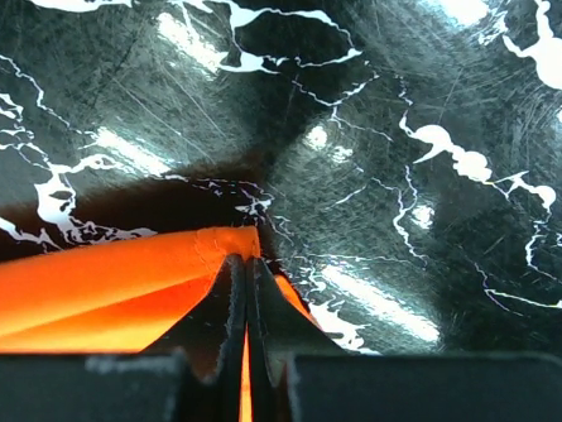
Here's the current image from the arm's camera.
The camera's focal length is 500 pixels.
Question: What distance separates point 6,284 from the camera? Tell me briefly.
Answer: Along the camera's viewing axis, point 6,284 is 16.7 centimetres out.

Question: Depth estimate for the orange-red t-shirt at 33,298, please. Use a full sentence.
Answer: The picture puts the orange-red t-shirt at 33,298 at a depth of 16.3 centimetres.

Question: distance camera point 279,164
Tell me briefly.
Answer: Judging by eye, point 279,164 is 15.0 centimetres from the camera.

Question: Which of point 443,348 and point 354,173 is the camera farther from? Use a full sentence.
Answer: Of the two, point 443,348 and point 354,173, the farther is point 443,348.

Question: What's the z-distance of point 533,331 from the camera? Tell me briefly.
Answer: Looking through the camera, point 533,331 is about 20.3 centimetres away.

